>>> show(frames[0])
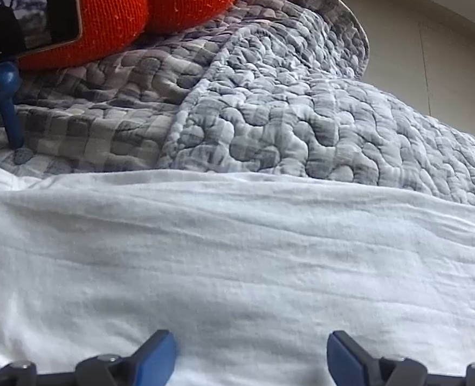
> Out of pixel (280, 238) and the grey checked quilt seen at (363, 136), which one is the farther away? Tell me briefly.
The farther one is the grey checked quilt seen at (363, 136).
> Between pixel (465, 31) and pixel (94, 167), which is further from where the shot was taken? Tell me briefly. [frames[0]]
Pixel (465, 31).
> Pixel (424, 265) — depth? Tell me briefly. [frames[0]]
It's about 0.199 m away.
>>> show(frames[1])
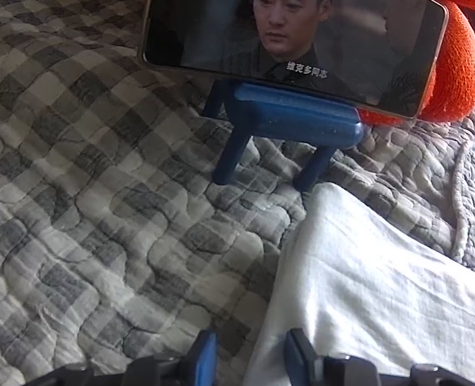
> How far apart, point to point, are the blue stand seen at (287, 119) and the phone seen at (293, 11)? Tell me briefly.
About 0.054 m.
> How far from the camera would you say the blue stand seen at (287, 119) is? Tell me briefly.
The depth is 0.191 m.
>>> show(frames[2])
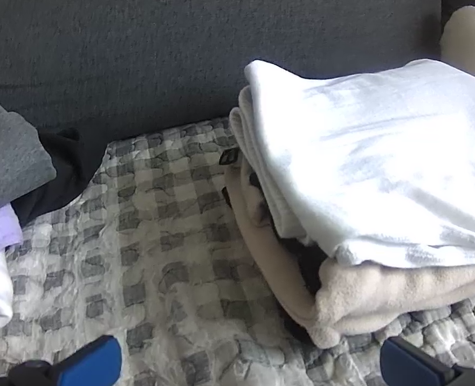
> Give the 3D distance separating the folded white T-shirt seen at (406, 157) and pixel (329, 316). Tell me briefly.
Looks like 0.104 m.
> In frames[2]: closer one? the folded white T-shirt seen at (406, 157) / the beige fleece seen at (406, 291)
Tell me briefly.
The beige fleece sits closer.
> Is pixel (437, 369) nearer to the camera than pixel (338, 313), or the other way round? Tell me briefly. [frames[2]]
Going with pixel (437, 369).
